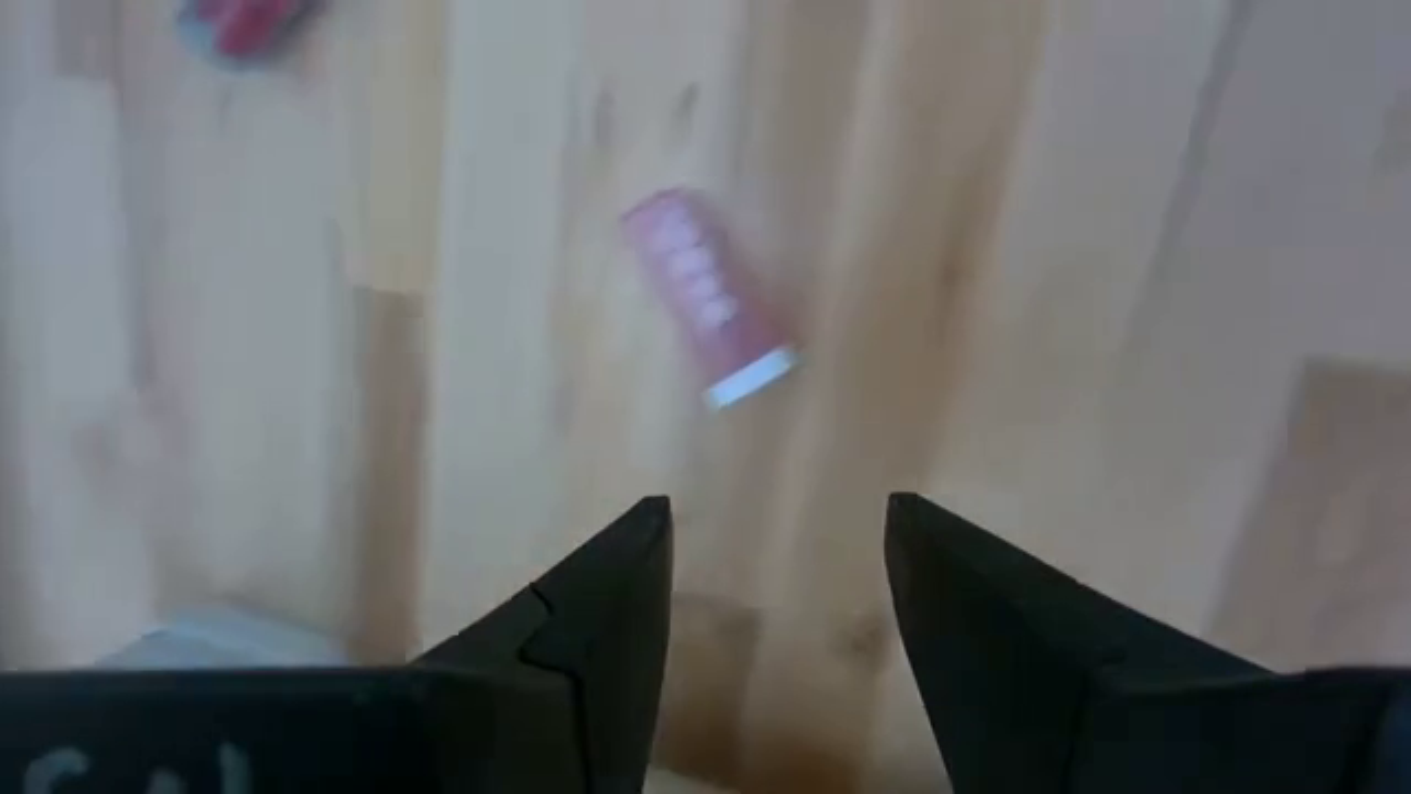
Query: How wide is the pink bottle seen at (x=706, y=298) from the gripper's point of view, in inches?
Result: approx. 1.1 in
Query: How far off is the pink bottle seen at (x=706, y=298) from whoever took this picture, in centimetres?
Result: approx. 22.4 cm
